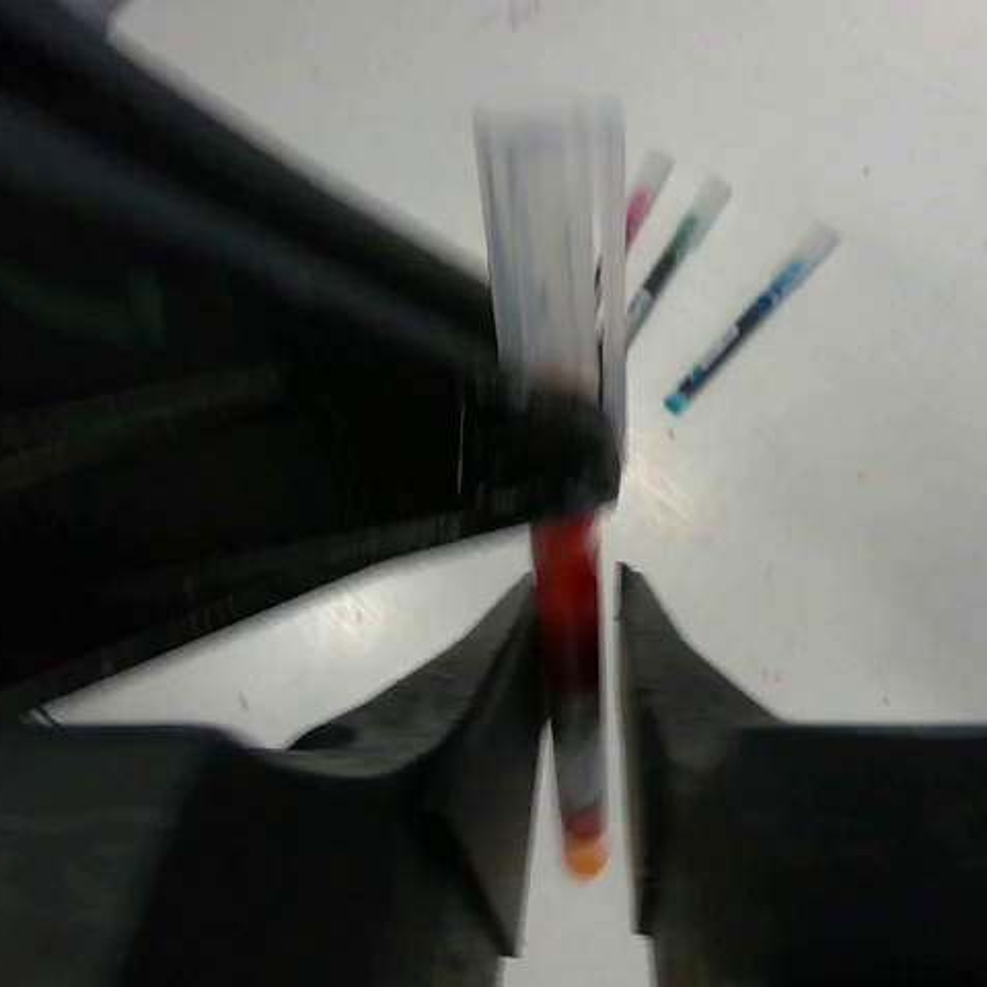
1. Distance of the red pen at (572, 687) from the gripper fingertips (inches)?
~1.2 inches
